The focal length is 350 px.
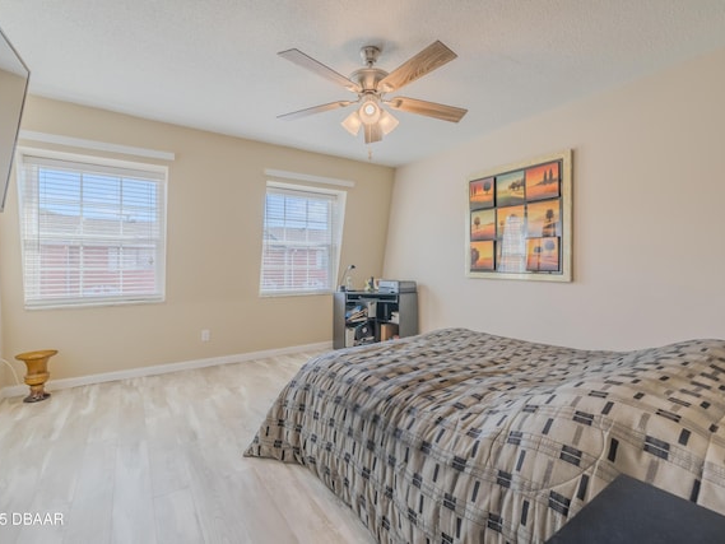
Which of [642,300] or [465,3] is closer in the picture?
[465,3]

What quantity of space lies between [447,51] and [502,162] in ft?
6.77

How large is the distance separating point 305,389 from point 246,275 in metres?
2.52

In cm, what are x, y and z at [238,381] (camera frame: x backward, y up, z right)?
(-349, -107, -121)

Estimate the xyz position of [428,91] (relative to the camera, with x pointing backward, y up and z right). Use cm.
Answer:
(-279, 143, 53)

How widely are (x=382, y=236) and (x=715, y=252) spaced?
141 inches

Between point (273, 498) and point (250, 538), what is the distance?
26 cm

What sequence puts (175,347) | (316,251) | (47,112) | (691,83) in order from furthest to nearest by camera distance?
(316,251), (175,347), (47,112), (691,83)

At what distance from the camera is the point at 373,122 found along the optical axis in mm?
2448

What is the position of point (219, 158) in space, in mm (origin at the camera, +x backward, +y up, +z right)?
(-3832, 1218, -1529)

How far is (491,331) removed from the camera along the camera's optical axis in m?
3.74

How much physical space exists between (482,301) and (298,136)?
2.69 m

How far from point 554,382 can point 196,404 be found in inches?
105

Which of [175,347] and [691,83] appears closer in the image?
[691,83]

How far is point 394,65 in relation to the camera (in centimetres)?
246

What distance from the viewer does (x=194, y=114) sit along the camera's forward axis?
330 cm

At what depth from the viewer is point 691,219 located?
2399 millimetres

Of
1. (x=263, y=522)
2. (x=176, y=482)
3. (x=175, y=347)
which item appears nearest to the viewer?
(x=263, y=522)

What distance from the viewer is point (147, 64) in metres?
2.49

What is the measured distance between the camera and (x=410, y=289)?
461 cm

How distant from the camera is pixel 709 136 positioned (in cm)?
231

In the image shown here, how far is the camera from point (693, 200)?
239 cm

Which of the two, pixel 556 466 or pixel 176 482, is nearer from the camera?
pixel 556 466
